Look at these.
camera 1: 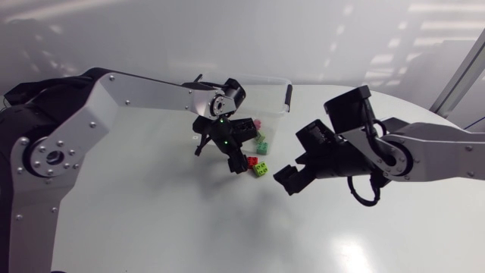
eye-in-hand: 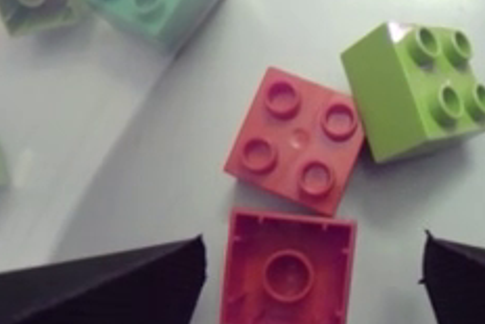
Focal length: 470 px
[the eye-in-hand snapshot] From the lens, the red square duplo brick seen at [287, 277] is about 12 centimeters away.
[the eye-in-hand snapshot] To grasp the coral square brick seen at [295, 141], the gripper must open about 3 centimeters.
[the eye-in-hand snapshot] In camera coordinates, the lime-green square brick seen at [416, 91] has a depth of 11 centimeters.
